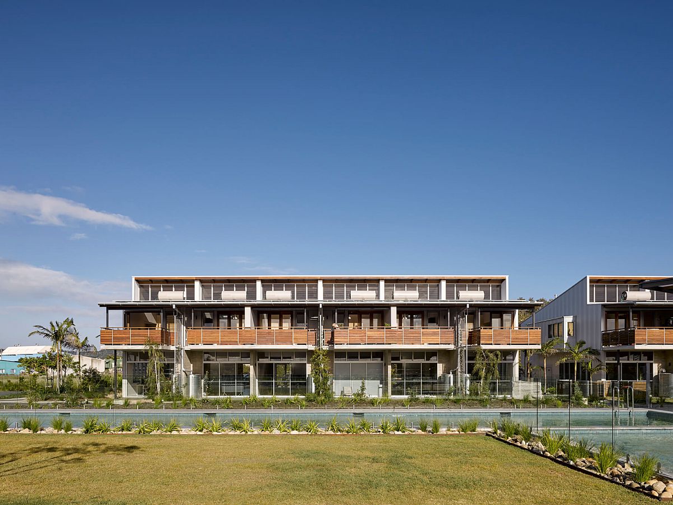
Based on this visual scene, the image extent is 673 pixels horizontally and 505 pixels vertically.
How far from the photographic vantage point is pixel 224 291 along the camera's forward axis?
1555 inches

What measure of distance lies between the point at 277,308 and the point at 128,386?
31.9 feet

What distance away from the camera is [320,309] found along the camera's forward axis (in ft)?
122

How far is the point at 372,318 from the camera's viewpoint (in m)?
39.4

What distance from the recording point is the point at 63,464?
1524cm

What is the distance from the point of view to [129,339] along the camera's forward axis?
35.5 m

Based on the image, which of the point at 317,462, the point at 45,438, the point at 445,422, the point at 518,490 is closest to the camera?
the point at 518,490

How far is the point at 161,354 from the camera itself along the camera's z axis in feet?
115

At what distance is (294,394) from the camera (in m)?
34.7

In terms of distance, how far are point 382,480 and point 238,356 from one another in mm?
25324

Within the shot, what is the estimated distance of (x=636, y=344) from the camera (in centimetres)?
3676

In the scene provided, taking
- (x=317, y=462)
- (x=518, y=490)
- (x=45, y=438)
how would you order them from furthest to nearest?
(x=45, y=438) > (x=317, y=462) > (x=518, y=490)

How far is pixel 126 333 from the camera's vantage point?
3552 centimetres

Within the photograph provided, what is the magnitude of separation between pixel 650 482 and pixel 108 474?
37.5ft

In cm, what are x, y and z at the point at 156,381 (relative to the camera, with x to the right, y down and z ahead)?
(-980, 702, 3403)

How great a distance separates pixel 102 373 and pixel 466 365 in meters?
28.5

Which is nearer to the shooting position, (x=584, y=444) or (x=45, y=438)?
(x=584, y=444)

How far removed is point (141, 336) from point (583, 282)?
93.5ft

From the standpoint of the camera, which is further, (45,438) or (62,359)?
(62,359)

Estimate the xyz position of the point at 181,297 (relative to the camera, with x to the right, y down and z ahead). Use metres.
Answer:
(-9.87, 2.87, 39.71)

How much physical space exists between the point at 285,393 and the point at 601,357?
20464 mm

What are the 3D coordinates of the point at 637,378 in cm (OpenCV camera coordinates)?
(1909, 801, 3951)

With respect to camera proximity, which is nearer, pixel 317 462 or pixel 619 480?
pixel 619 480
